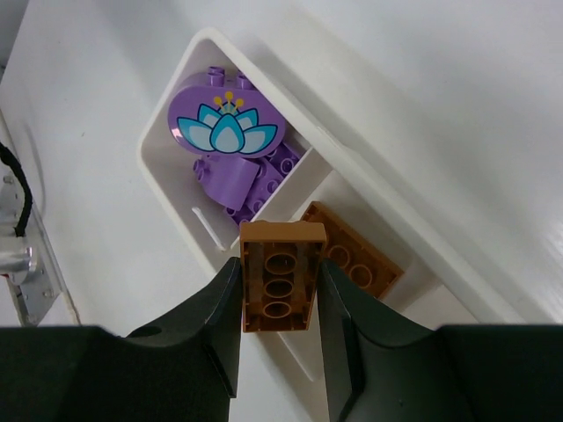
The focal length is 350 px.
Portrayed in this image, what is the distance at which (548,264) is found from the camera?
15.4 centimetres

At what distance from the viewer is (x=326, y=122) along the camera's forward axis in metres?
0.212

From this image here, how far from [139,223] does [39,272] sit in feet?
0.666

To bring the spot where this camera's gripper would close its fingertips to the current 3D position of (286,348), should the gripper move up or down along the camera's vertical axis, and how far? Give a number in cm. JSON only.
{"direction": "down", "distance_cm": 4.6}

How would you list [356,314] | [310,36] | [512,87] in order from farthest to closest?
[310,36], [512,87], [356,314]

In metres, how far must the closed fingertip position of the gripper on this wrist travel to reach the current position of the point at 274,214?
0.059

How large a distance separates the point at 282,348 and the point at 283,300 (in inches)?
1.56

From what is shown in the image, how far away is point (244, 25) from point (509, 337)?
0.265 meters

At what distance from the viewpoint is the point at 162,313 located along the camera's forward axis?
304 mm

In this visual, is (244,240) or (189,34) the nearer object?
(244,240)

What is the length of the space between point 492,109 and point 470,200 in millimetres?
45

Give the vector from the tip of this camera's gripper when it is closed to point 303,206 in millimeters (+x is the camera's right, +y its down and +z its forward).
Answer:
(12, -27, 69)

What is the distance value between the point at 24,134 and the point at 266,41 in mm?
408

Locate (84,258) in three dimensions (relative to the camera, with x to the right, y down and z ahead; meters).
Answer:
(-0.225, 0.048, 0.378)

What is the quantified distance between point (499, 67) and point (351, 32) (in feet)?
0.274

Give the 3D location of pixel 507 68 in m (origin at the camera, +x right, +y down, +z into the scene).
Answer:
(0.103, -0.069, 0.161)

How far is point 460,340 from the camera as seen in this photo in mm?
36

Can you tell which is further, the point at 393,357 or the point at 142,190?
the point at 142,190

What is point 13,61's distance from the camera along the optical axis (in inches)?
18.71

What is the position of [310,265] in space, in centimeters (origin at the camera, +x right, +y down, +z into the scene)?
(0.9, 2.0, 13.9)

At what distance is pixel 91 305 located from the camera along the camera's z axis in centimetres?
37.3

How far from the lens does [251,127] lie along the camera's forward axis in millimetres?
189

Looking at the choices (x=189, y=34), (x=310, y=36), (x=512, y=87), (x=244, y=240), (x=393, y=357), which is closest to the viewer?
(x=393, y=357)

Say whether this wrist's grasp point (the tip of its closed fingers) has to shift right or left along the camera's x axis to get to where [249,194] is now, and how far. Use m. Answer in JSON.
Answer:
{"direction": "left", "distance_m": 0.021}

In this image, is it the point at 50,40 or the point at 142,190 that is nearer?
the point at 142,190

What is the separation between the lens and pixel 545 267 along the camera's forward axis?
155mm

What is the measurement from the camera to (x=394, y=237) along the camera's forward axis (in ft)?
0.615
